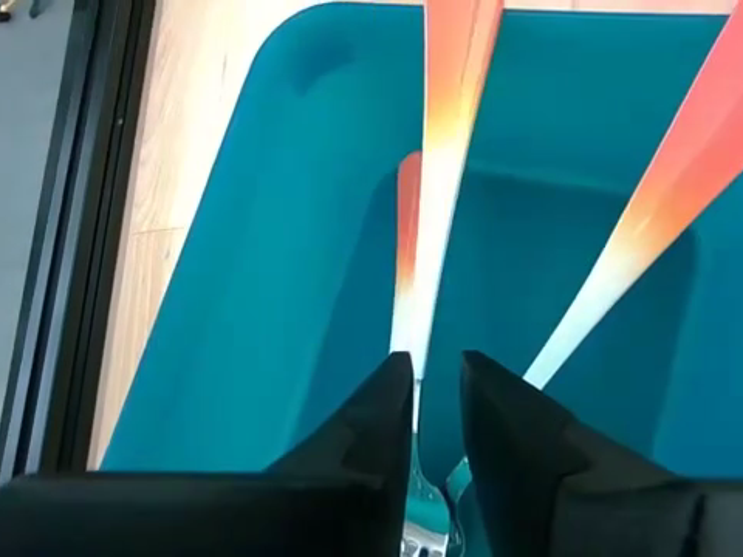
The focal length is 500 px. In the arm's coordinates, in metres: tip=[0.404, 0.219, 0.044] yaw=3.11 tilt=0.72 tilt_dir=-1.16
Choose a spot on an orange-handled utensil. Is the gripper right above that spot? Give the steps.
Orange-handled utensil: at (427, 203)
Where the gripper would land: (477, 388)
Offset right in the image: about 0.000 m
Offset up in the image: about 0.039 m
Image right, in the arm's axes = (cos(yaw), sin(yaw)) = (cos(3.11), sin(3.11)) = (-1.000, 0.032)
Image up, in the arm's axes = (-sin(yaw), cos(yaw)) = (-0.032, -1.000)
Move = offset right * image right + offset up * image up = 0.000 * (-1.000, 0.032) + 0.039 * (-0.032, -1.000) = (-0.001, -0.039) m
New position = tip + move = (0.404, 0.219) + (-0.001, -0.039) = (0.403, 0.180) m
Length of the move = sqrt((-0.001)^2 + (-0.039)^2) = 0.039 m
Lined up (within 0.02 m)? 0.039 >= 0.02, so no
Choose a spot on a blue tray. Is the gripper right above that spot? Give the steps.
Blue tray: at (259, 279)
Where the gripper would land: (477, 388)
Offset right in the image: about -0.053 m
Offset up in the image: about 0.029 m
Image right, in the arm's axes = (cos(yaw), sin(yaw)) = (cos(3.11), sin(3.11)) = (-1.000, 0.032)
Image up, in the arm's axes = (-sin(yaw), cos(yaw)) = (-0.032, -1.000)
Move = offset right * image right + offset up * image up = -0.053 * (-1.000, 0.032) + 0.029 * (-0.032, -1.000) = (0.052, -0.031) m
New position = tip + move = (0.404, 0.219) + (0.052, -0.031) = (0.456, 0.188) m
Length of the move = sqrt(0.052^2 + (-0.031)^2) = 0.061 m
Lined up (within 0.02 m)? 0.061 >= 0.02, so no
